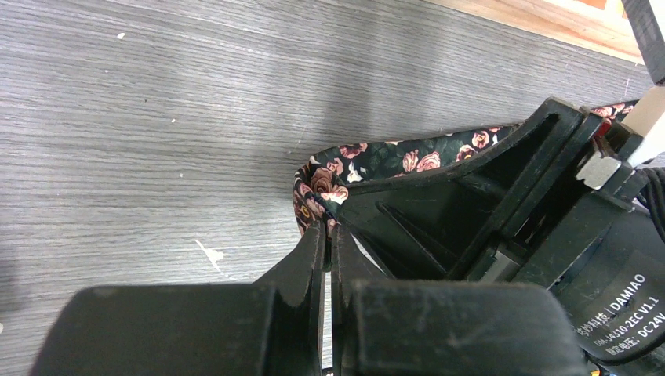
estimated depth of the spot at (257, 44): 191 millimeters
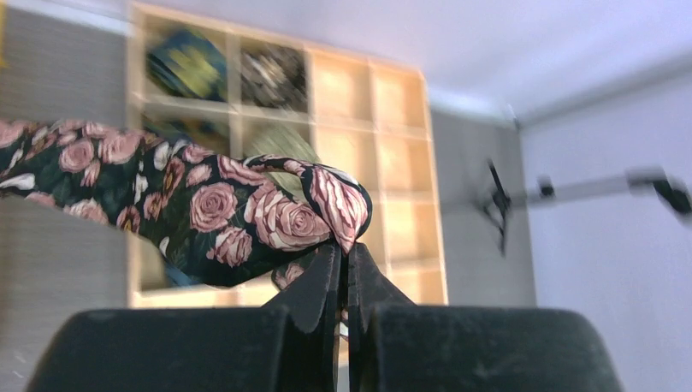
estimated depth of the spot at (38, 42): 412 millimeters
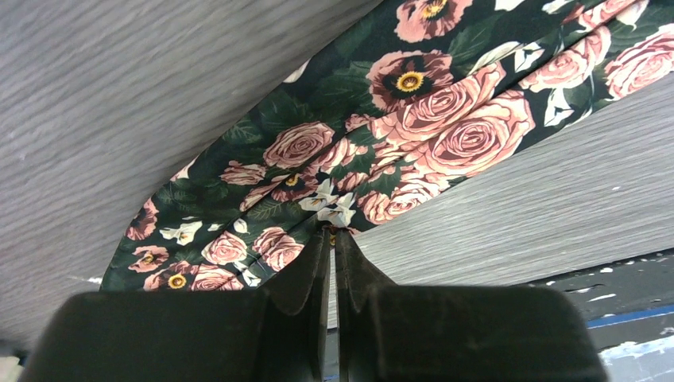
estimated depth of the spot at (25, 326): 202 millimeters
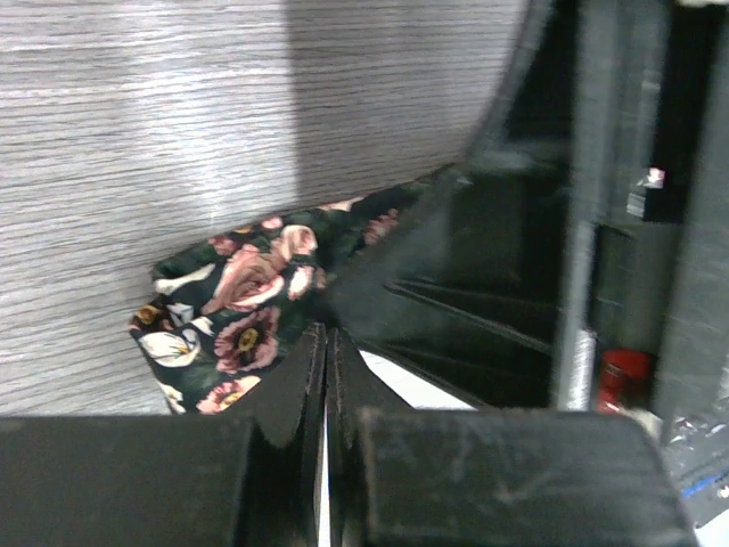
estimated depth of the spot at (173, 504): 30 millimeters
